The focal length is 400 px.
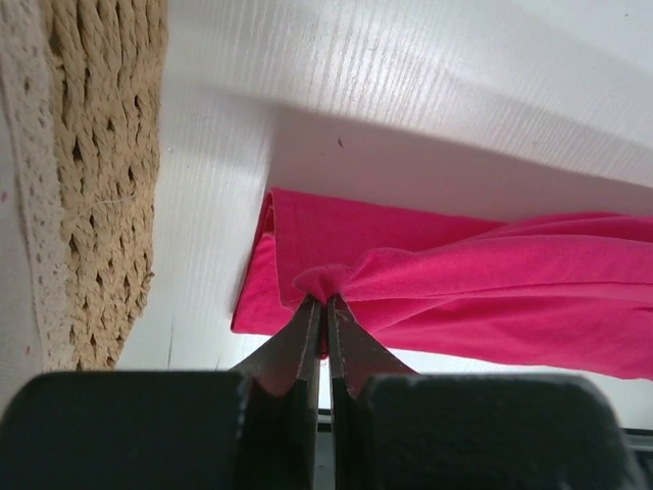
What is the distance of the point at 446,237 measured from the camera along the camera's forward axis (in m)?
0.287

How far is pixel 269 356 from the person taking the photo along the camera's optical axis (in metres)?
0.085

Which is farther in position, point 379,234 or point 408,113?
point 379,234

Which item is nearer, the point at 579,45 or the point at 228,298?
the point at 579,45

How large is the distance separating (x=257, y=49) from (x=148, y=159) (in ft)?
0.277

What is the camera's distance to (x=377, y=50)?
22.3cm

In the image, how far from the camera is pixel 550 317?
1.151ft

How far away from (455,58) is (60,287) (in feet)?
0.740

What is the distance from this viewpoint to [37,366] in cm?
11.4

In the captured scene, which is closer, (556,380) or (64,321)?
(556,380)

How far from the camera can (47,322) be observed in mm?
118

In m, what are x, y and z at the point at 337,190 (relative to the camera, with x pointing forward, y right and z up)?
(0.268, 0.005, 0.041)

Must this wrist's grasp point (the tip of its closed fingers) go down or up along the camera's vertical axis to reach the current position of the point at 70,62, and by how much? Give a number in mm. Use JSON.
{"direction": "up", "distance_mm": 71}

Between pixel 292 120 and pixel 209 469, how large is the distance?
23.2 centimetres

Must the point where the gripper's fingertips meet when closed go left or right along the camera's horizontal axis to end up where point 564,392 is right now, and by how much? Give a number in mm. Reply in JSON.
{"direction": "right", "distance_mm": 20}

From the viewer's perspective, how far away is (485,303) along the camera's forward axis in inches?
12.88

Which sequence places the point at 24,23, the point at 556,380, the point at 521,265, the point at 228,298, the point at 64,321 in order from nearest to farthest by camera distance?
the point at 556,380
the point at 24,23
the point at 64,321
the point at 521,265
the point at 228,298

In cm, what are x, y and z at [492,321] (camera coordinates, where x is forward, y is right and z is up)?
(33.5, 13.7, -5.9)

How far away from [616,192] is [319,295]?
27.9cm

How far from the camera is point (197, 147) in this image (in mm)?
243

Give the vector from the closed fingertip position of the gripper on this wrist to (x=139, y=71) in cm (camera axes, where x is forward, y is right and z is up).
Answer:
(3.0, -8.5, 9.8)

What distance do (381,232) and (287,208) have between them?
6.6cm

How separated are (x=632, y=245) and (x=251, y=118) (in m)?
0.287

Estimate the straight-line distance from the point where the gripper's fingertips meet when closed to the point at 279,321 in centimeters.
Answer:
17.2

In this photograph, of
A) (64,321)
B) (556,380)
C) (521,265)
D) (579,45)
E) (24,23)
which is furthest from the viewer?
(521,265)

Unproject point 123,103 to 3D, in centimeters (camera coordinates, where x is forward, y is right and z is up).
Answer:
(17.2, -8.9, 6.4)

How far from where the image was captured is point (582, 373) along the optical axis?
434 mm
